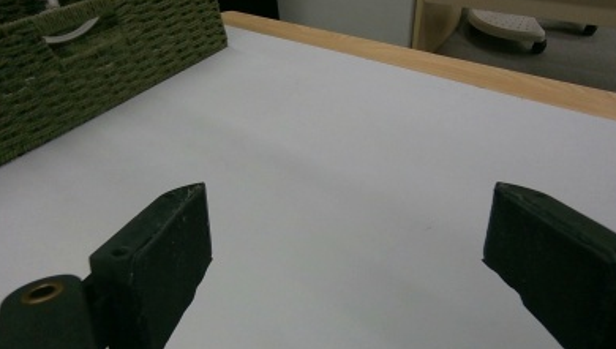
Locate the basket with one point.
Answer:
(x=101, y=52)
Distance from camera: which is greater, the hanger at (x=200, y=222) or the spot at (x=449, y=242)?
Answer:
not in view
